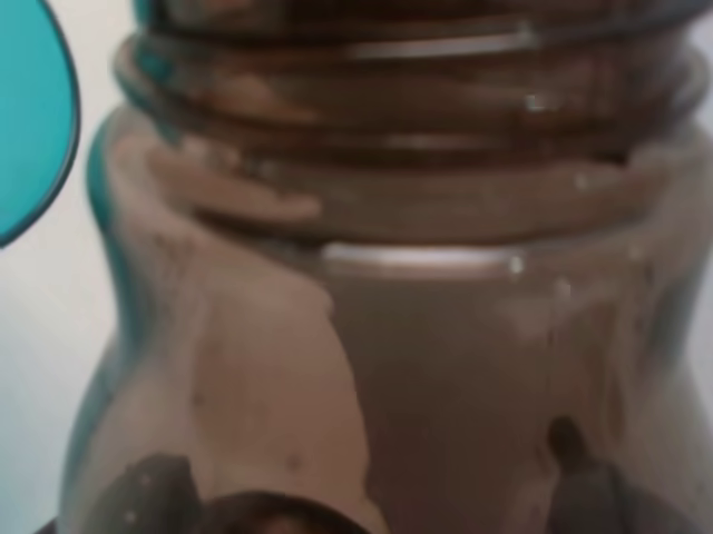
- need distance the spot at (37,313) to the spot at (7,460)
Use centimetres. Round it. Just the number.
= 5
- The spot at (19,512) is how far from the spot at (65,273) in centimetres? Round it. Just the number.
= 8
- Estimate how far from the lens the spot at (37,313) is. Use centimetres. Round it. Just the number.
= 22
